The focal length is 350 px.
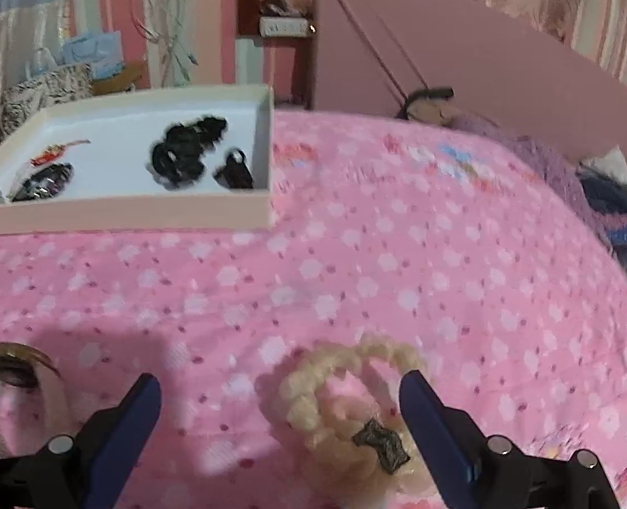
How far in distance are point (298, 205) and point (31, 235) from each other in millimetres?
230

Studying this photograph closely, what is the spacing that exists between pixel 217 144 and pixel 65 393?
27.6 cm

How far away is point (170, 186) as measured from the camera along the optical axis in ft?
0.910

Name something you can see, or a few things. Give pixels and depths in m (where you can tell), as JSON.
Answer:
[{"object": "cream bead bracelet", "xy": [349, 405]}, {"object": "pink headboard", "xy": [473, 61], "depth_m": 0.992}]

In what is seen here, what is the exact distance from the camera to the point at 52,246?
8.41 inches

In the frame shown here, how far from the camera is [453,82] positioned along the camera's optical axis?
1.024 meters

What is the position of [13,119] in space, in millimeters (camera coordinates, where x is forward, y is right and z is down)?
(538, -688, -342)

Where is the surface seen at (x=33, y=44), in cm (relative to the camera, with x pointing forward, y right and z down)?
(65.6, -83.6, -69.2)

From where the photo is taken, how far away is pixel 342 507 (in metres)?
0.121

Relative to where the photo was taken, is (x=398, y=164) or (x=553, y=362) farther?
(x=398, y=164)

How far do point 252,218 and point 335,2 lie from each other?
946mm

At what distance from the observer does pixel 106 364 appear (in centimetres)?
15.6

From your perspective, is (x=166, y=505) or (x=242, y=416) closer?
(x=166, y=505)

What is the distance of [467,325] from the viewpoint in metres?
0.202

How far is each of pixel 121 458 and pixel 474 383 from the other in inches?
6.99

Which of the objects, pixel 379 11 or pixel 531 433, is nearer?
pixel 531 433

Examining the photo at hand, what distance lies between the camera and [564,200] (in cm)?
76.3

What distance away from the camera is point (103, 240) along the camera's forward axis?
0.224 metres
